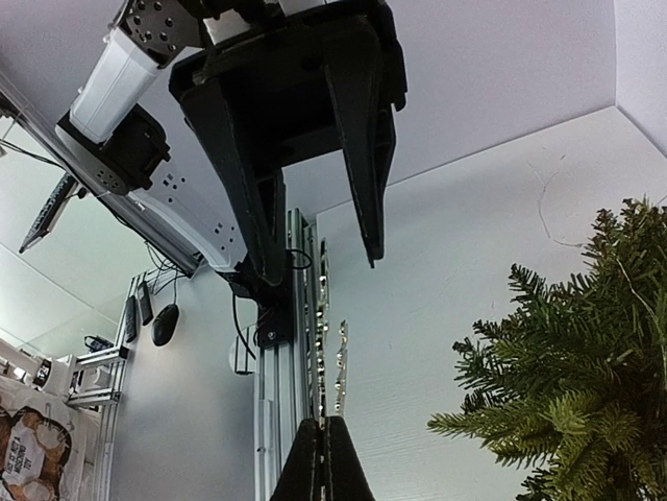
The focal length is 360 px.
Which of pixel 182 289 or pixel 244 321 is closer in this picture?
pixel 244 321

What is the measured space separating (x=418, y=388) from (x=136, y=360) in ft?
2.219

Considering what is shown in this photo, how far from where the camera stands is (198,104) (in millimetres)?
121

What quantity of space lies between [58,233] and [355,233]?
127.1cm

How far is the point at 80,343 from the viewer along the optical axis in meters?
1.991

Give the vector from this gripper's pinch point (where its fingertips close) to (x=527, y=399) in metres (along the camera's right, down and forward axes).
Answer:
(0.102, 0.022, 0.057)

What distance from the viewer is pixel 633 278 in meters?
0.125

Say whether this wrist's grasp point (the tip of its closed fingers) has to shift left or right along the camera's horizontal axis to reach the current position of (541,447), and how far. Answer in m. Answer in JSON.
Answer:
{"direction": "right", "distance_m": 0.102}

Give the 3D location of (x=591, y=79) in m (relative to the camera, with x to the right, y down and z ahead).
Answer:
(0.524, -0.338, 0.519)

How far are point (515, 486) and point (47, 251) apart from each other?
1775 millimetres

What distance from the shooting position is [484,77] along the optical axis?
1.755 feet

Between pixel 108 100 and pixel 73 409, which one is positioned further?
pixel 73 409

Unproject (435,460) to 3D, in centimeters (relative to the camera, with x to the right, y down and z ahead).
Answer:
(13.8, 26.6, 38.9)

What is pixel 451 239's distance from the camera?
1.874ft

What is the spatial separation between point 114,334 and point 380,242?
2.251 meters

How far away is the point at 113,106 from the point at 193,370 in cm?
54.4

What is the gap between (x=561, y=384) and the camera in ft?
0.484

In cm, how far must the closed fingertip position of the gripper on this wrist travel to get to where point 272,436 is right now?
47.6

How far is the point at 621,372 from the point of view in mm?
138

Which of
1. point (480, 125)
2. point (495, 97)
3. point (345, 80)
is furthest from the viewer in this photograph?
point (480, 125)

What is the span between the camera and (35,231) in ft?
1.943

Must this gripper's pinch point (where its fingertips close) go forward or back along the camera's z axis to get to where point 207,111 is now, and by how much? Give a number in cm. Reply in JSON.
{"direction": "forward", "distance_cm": 2.7}

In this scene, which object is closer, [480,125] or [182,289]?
[480,125]

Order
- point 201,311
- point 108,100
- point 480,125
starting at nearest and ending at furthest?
point 108,100
point 480,125
point 201,311

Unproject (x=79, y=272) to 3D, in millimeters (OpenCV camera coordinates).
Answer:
(-1150, 101, 1401)

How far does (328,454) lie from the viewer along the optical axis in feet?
0.241

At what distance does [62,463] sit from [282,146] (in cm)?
101.4
